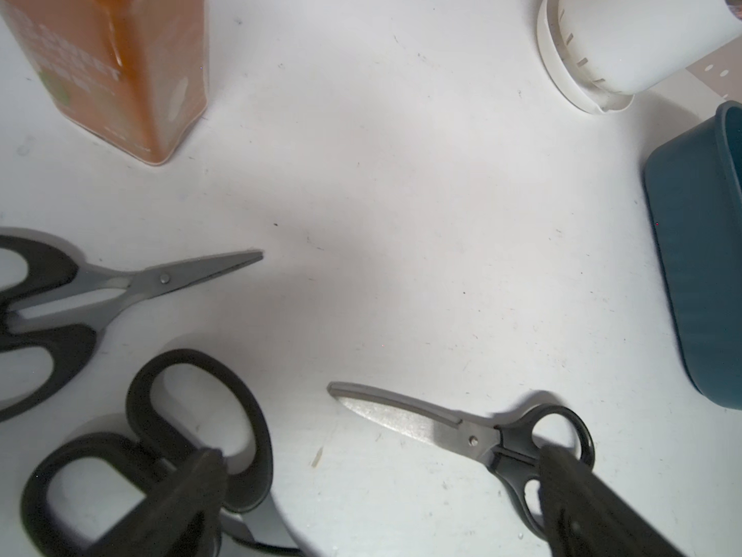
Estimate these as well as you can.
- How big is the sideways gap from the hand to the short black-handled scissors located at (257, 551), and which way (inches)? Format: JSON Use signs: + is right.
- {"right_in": -1.9}
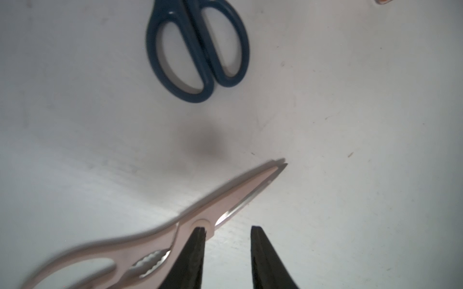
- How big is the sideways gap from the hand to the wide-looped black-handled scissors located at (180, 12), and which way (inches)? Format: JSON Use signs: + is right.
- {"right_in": -1.2}
